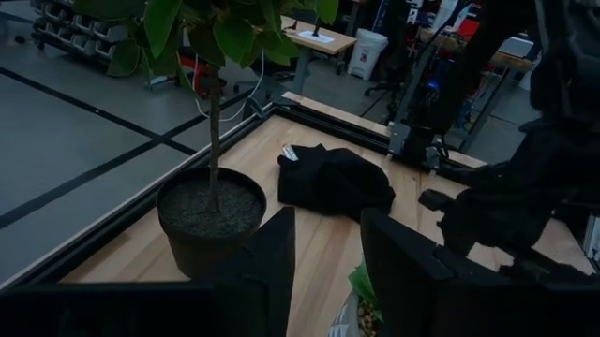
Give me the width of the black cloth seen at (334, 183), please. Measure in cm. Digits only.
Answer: 12.4
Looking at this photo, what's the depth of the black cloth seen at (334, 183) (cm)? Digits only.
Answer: 50.6
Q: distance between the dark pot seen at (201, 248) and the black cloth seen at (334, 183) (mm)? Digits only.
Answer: 259
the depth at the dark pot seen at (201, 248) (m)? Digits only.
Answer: 0.307
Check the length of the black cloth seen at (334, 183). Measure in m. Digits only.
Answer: 0.212
